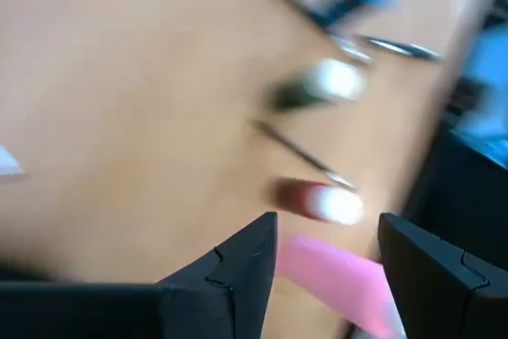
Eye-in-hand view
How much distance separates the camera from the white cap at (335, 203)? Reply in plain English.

The camera is 237 millimetres from the white cap at (335, 203).

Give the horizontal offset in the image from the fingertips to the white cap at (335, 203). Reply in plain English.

Best guess: 18 millimetres right.

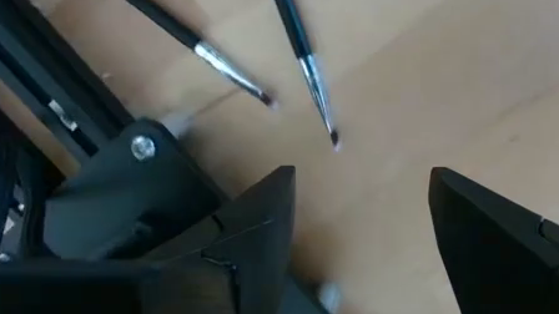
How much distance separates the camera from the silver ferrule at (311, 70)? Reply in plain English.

The camera is 158 millimetres from the silver ferrule at (311, 70).

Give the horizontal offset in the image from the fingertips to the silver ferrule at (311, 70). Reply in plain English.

Best guess: 15 millimetres left.

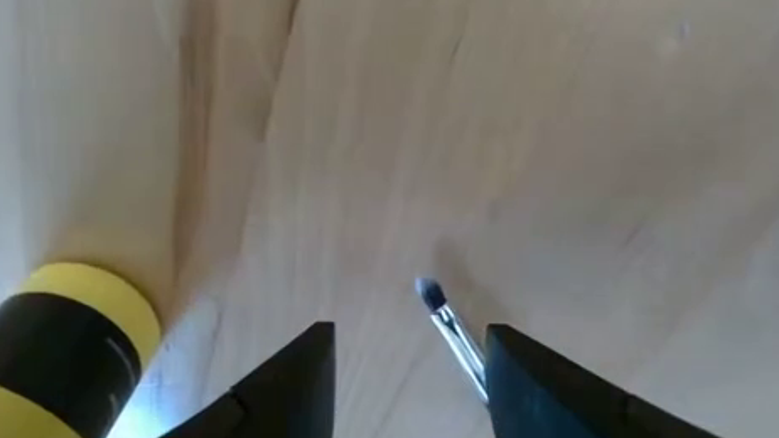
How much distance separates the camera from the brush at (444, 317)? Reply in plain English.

The camera is 122 millimetres from the brush at (444, 317).

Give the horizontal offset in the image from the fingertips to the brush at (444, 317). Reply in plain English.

Best guess: 7 millimetres right.

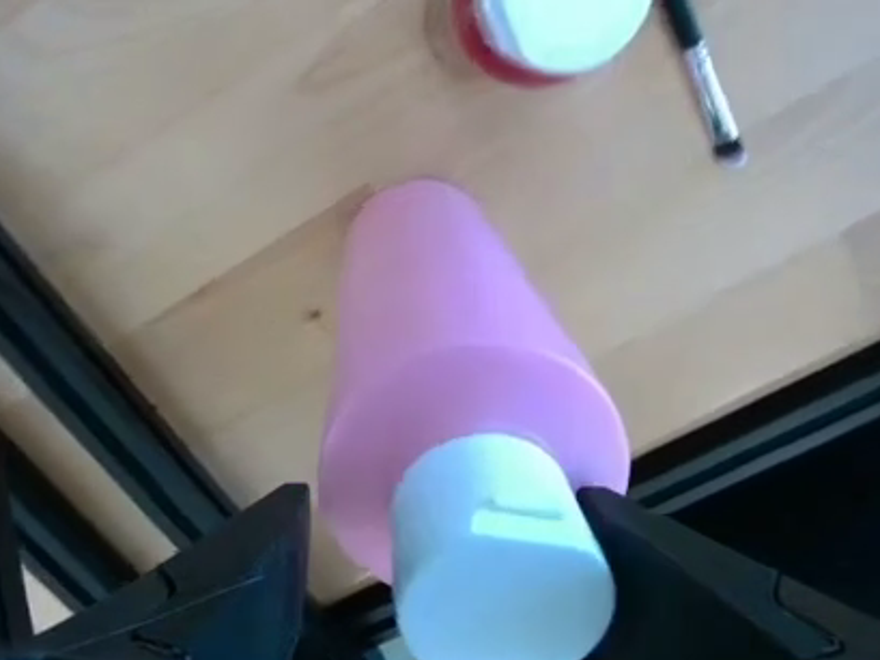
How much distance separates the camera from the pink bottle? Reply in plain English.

The camera is 100 millimetres from the pink bottle.

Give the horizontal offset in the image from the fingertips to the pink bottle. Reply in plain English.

Best guess: 4 millimetres right.

